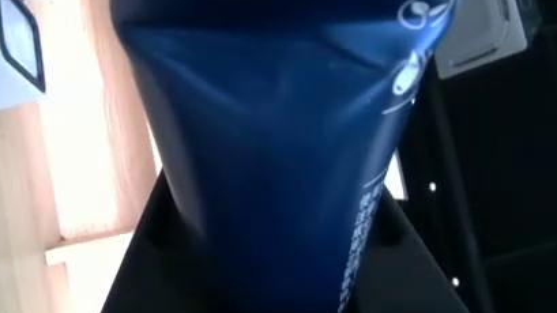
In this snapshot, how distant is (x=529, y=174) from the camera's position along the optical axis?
295.3 cm

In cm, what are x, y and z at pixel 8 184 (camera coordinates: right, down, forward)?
(-29.6, 3.2, 46.6)

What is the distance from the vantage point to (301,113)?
0.175 feet

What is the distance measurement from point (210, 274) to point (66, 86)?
2.337ft

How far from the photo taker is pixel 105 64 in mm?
704

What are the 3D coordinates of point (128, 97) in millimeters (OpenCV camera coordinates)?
(-244, -96, 706)

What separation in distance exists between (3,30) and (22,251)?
25.3 centimetres

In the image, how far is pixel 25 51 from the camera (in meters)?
0.386

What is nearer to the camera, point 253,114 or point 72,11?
point 253,114

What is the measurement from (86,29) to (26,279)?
419 mm

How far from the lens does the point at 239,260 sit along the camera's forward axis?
0.211 ft

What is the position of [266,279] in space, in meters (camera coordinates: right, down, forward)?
(-0.002, 0.018, 0.066)

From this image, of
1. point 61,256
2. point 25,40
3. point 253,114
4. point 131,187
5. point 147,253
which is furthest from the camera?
point 131,187

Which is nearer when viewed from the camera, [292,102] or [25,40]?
[292,102]

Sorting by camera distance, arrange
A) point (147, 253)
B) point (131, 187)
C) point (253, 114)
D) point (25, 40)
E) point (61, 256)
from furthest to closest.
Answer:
point (131, 187), point (61, 256), point (25, 40), point (147, 253), point (253, 114)

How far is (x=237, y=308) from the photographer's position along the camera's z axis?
70 mm

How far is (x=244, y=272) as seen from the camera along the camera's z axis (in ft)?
0.215

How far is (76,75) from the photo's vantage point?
27.22 inches

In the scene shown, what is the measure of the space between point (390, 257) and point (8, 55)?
14.54 inches

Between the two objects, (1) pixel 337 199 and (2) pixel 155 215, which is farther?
(2) pixel 155 215

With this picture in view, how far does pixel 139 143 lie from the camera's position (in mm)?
704

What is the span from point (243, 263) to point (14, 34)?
15.63 inches
